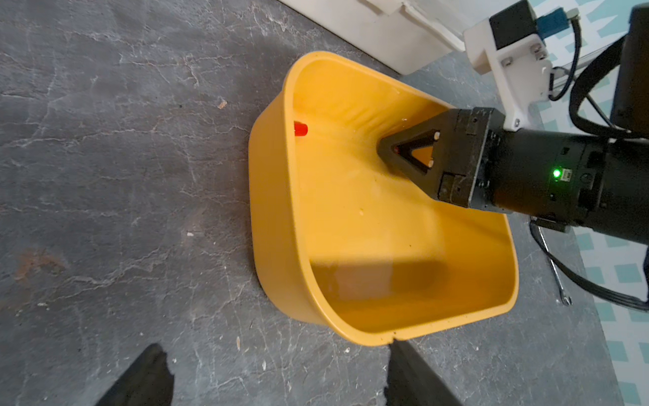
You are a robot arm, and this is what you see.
pixel [5, 23] camera range: 14 centimetres
pixel [203, 76]–pixel [158, 371] distance: 19 centimetres
the storage box at [268, 222] depth value: 19 centimetres
nearer item, pixel [534, 402] vs pixel [552, 94]: pixel [552, 94]
camera-to-pixel [158, 371] distance: 9 centimetres
pixel [436, 72] distance from lens: 48 centimetres
